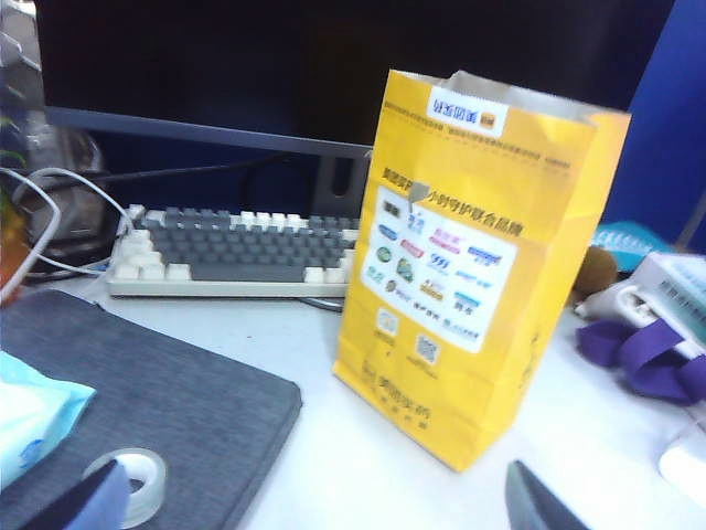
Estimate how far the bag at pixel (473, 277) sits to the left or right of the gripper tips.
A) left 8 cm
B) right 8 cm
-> B)
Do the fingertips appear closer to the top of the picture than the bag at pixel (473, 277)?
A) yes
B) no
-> B)
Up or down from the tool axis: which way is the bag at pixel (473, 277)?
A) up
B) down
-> B)
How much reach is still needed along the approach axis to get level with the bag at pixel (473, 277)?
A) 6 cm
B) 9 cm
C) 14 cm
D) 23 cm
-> D)
